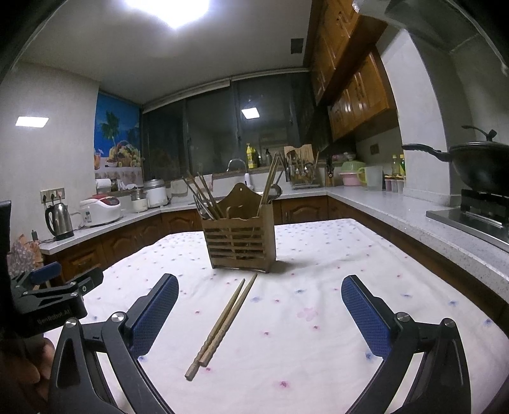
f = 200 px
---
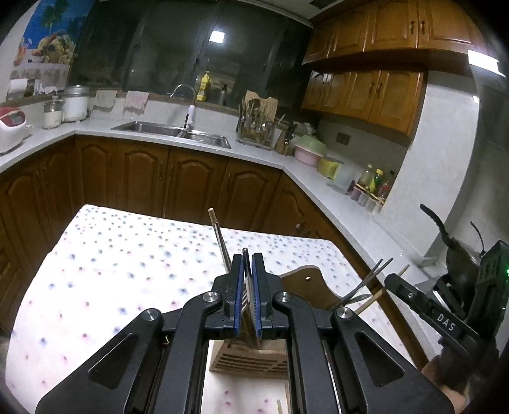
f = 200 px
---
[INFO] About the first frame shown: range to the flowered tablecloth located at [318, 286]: 305 millimetres
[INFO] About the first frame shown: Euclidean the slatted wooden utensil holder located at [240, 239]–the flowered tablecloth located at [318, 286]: 180 millimetres
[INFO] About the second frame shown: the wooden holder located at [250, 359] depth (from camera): 167 millimetres
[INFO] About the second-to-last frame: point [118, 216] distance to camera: 1200 millimetres
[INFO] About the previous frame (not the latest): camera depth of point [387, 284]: 257 millimetres
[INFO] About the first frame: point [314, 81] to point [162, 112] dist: 1959 millimetres
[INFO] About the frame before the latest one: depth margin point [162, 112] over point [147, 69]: 794 millimetres
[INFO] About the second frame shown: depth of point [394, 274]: 157 millimetres
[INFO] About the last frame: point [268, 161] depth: 1197 millimetres
